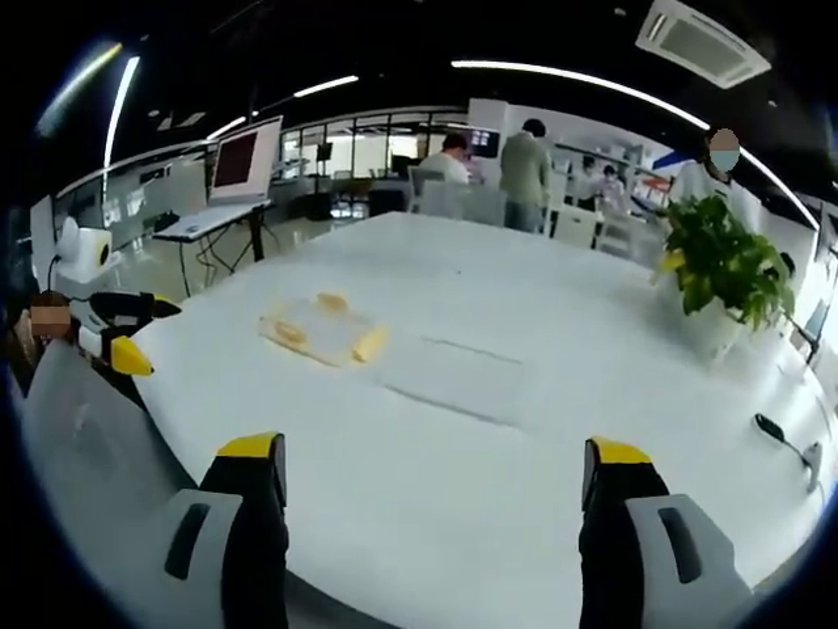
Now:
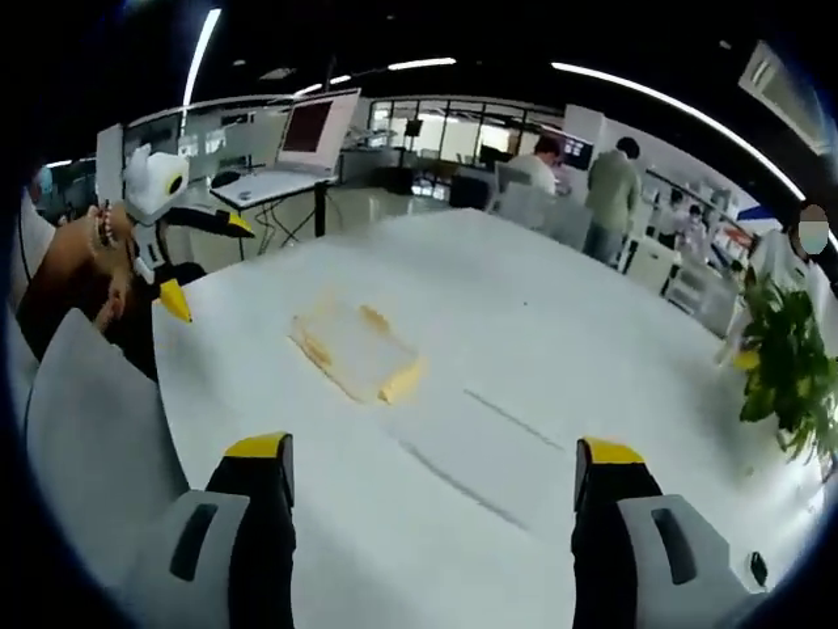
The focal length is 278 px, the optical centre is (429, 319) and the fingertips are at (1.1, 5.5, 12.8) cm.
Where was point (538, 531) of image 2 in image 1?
[524, 425]
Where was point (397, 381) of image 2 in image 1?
[365, 343]
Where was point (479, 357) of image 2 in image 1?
[431, 314]
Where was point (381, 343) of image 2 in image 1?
[342, 321]
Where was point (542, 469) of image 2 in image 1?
[510, 380]
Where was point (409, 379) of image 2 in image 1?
[374, 340]
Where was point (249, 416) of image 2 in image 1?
[236, 401]
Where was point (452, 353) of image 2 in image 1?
[406, 316]
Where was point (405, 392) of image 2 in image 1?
[375, 350]
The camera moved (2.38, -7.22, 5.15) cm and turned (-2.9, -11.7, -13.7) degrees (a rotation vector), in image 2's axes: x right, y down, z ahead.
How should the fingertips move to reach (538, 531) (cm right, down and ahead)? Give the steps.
In image 1: (524, 425)
Lens distortion: too large to triangulate
Depth ≈ 19.3 cm
Right of the camera ≈ 10.5 cm
Down from the camera ≈ 20.4 cm
Offset = (right, down, depth) - fingertips = (10.5, 20.4, 19.3) - (1.1, 5.5, 12.8) = (9.4, 14.9, 6.5) cm
Between the fingers? no
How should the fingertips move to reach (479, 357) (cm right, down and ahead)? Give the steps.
In image 1: (431, 314)
Lens distortion: small
Without the rotation = (431, 314) rotated by (2.9, 11.7, 13.7) degrees = (491, 307)
Disparity in y = 307 - 357 = -50 px
Pixels from centre = 307 - 319 = -12 px
Depth = (focal length * move down - pixels from centre * move ahead) / disparity = (278 * (-7.22) - (-12) * 5.15) / (-50) = (-2007.16 - (-61.8)) / (-50) = -1945.36 / (-50) = 38.9 cm
Right of the camera ≈ 7.2 cm
Down from the camera ≈ 5.4 cm
Offset = (right, down, depth) - fingertips = (7.2, 5.4, 38.9) - (1.1, 5.5, 12.8) = (6.1, -0.1, 26.1) cm
Between the fingers? no
